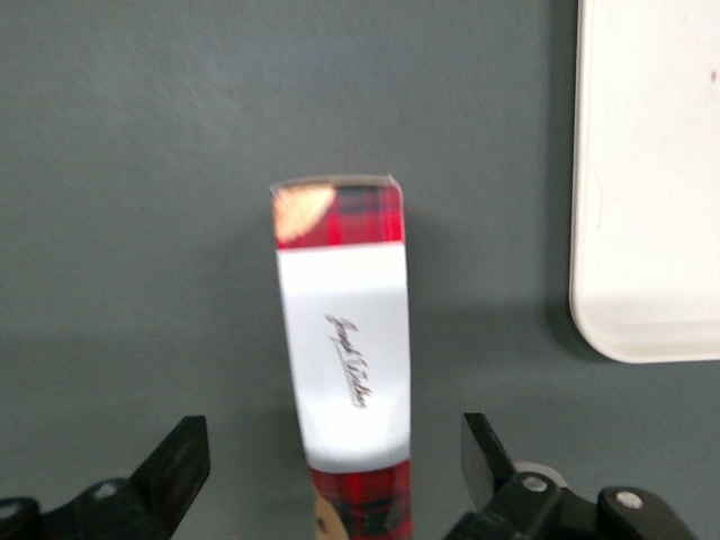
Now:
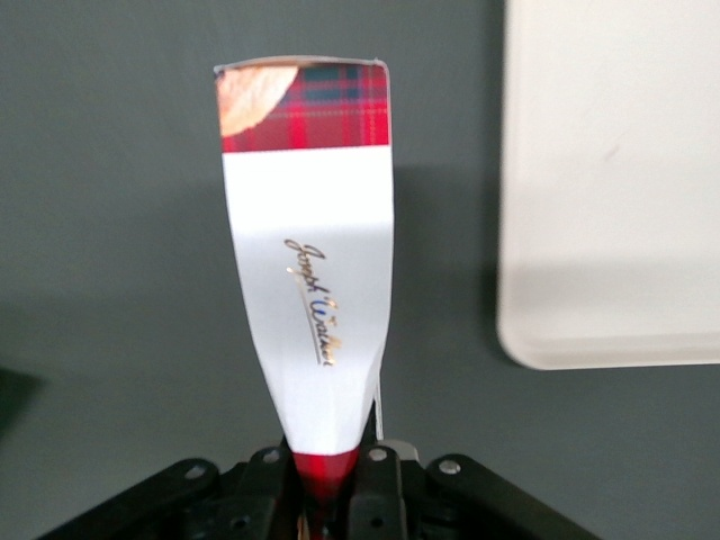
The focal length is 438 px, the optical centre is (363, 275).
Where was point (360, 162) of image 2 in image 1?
moved
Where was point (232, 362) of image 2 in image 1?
[234, 367]
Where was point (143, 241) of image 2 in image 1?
[128, 215]
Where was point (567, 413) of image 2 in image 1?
[644, 425]
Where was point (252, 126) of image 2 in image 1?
moved
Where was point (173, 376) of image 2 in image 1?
[161, 385]
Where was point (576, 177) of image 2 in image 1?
[652, 132]
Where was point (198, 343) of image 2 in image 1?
[193, 343]
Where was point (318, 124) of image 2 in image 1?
moved
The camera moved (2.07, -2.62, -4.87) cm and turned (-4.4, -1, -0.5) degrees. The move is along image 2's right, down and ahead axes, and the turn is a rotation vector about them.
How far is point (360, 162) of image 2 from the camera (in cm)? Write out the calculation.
Same point in image 1: it moved, so can't triangulate
Estimated depth: about 10.0 cm
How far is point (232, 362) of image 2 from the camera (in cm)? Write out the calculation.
Same point in image 1: (234, 367)
Lens distortion: small
Corrected for the turn = (234, 367) rotated by (4.4, 1, 0.5) degrees = (243, 331)
Disparity in y = 331 - 362 = -31 px
Pixels from centre = 331 - 275 = 56 px
Depth = (focal length * move down - pixels from centre * move ahead) / disparity = (438 * (-2.62) - 56 * (-4.87)) / (-31) = (-1147.56 - (-272.72)) / (-31) = -874.84 / (-31) = 28.2 cm
